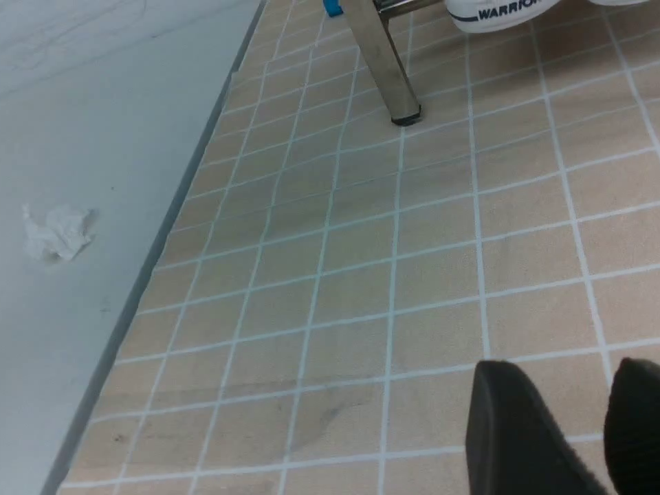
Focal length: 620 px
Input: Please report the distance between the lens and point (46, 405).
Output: 40.0 cm
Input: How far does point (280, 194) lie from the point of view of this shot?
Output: 44.4 cm
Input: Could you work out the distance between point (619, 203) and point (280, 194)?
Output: 22.3 cm
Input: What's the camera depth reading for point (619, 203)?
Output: 31.0 cm
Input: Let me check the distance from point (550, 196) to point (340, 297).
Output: 12.4 cm
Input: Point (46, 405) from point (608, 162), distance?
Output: 36.8 cm
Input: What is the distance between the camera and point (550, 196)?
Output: 33.3 cm
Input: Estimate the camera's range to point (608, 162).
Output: 33.3 cm
